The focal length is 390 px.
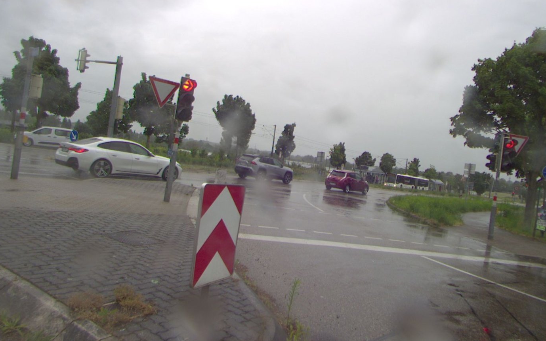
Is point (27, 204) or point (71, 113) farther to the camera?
point (71, 113)

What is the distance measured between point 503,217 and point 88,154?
22.6 meters

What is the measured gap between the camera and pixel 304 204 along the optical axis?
16117mm

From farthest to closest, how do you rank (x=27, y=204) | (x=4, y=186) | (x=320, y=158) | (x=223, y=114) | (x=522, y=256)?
(x=320, y=158) → (x=223, y=114) → (x=522, y=256) → (x=4, y=186) → (x=27, y=204)

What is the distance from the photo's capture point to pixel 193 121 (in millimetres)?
10645

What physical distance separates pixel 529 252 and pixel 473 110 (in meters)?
9.07

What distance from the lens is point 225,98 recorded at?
2049 inches

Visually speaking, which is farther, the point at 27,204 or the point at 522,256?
the point at 522,256

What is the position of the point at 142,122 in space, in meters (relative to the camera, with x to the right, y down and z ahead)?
(-14.31, -5.12, 44.06)

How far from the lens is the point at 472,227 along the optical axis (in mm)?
16599

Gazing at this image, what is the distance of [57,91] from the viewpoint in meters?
37.9

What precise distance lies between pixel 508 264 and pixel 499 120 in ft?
39.9

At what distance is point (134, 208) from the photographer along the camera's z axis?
9.07 metres

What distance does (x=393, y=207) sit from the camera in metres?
20.8

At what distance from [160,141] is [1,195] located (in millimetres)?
56163

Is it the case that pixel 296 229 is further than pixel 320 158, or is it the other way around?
pixel 320 158

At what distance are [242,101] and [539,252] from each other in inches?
1714

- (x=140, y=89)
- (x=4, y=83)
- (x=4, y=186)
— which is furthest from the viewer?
(x=140, y=89)

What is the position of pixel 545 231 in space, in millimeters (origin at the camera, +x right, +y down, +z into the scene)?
(11103, 2412, 15333)

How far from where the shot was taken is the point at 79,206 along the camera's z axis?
8.25 m

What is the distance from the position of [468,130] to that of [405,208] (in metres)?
5.90

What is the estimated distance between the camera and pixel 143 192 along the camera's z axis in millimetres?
12042

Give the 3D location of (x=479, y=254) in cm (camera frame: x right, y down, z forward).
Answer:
(540, 211, 996)
